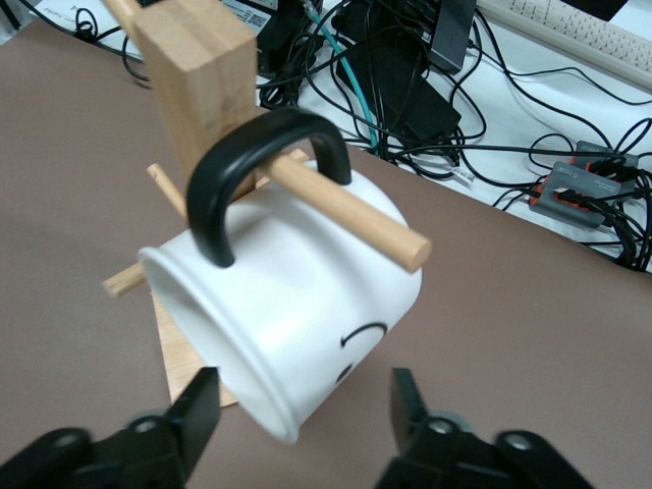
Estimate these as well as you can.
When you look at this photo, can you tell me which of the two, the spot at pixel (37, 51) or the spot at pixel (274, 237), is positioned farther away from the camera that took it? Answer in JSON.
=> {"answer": "spot at pixel (37, 51)"}
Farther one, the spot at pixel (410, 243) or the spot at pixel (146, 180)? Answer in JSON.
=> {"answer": "spot at pixel (146, 180)"}
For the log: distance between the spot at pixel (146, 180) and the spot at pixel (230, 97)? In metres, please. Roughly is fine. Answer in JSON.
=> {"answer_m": 0.39}
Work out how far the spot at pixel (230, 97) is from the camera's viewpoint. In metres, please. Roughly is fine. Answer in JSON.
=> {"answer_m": 0.12}
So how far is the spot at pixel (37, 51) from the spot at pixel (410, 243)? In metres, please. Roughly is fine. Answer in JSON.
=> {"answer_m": 0.63}
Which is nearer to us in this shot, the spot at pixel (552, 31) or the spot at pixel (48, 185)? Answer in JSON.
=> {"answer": "spot at pixel (48, 185)"}
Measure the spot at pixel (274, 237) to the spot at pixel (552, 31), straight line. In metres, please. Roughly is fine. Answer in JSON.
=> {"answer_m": 0.74}
